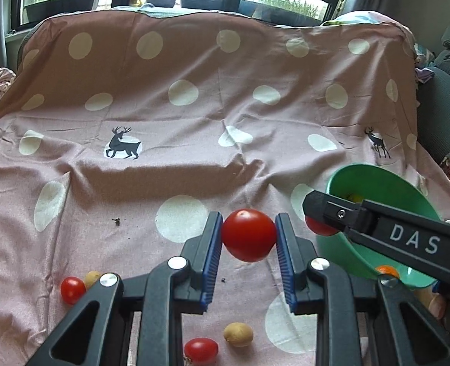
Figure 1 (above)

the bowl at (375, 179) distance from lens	0.30 m
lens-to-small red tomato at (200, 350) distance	0.16 m
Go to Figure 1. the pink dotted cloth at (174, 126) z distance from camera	0.42 m
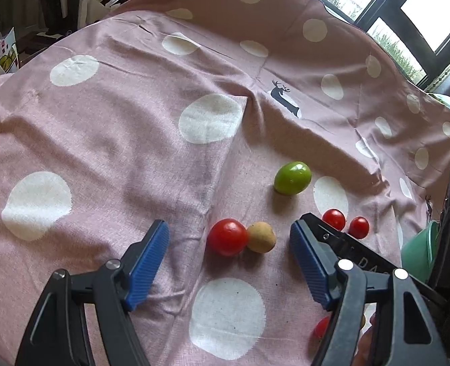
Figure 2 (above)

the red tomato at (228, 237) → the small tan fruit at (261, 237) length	0.03 m
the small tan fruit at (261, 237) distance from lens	0.16 m
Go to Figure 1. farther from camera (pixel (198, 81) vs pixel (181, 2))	pixel (181, 2)
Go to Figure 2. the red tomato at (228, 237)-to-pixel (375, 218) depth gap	0.09 m
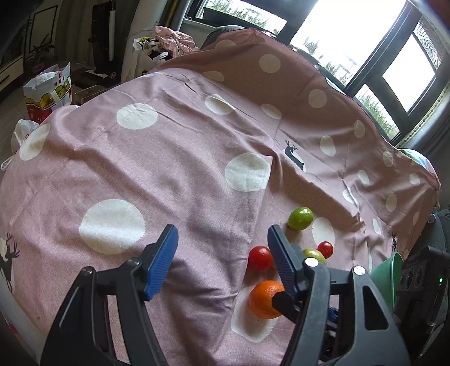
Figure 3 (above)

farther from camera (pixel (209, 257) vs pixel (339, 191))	pixel (339, 191)
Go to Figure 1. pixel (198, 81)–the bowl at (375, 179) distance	0.41 m
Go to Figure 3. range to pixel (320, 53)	0.81 m
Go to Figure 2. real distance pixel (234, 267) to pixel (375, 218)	0.23 m
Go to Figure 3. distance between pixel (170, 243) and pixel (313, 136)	0.47 m
